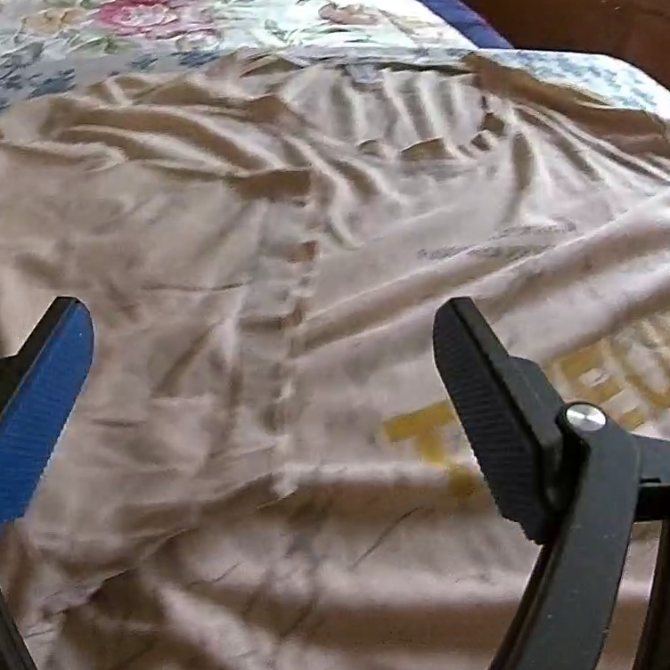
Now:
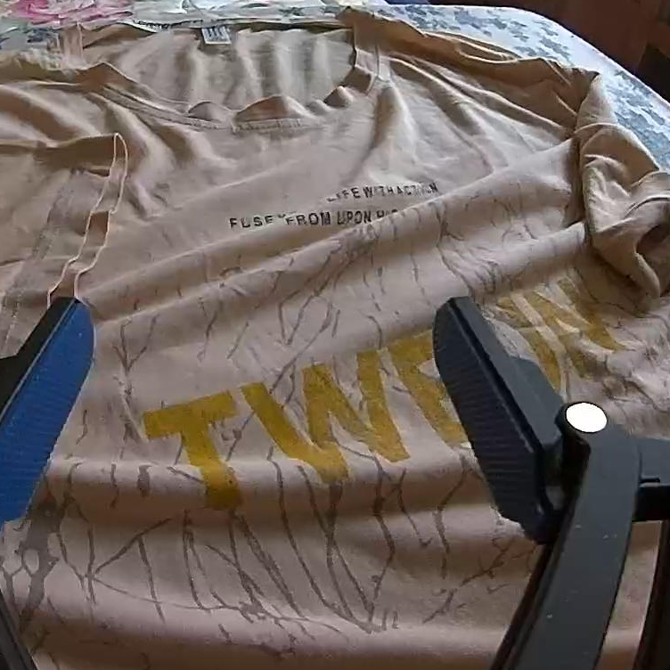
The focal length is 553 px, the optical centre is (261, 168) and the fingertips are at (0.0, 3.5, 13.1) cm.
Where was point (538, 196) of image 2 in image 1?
[655, 236]
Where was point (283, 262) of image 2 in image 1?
[471, 289]
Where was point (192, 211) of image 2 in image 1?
[388, 243]
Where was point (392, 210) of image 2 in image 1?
[547, 246]
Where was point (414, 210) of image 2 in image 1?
[565, 247]
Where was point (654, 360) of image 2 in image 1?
out of view
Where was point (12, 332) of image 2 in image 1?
[255, 354]
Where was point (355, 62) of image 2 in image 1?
[487, 107]
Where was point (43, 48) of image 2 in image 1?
[203, 74]
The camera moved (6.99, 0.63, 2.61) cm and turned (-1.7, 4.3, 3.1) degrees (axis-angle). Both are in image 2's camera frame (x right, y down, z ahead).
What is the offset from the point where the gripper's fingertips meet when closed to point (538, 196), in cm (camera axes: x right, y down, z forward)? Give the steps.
Same point in image 1: (655, 236)
Lens distortion: too large to triangulate
Estimated depth ≈ 25.5 cm
Right of the camera ≈ 14.1 cm
Down from the camera ≈ 1.4 cm
Offset = (right, down, depth) − fingertips = (14.1, 1.4, 25.5) − (0.0, 3.5, 13.1) = (14.1, -2.1, 12.4) cm
Would the fingertips close on that exact spot? no
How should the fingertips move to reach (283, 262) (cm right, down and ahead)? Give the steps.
Same point in image 1: (471, 289)
Lens distortion: too large to triangulate
Estimated depth ≈ 20.8 cm
Right of the camera = (x − centre x) × depth ÷ focal length = (283 − 261) × 20.8 ÷ 553 = 0.8 cm
Down from the camera = (y − centre y) × depth ÷ focal length = (262 − 168) × 20.8 ÷ 553 = 3.5 cm
Offset = (right, down, depth) − fingertips = (0.8, 3.5, 20.8) − (0.0, 3.5, 13.1) = (0.8, 0.0, 7.7) cm
Would the fingertips close on that exact spot? no
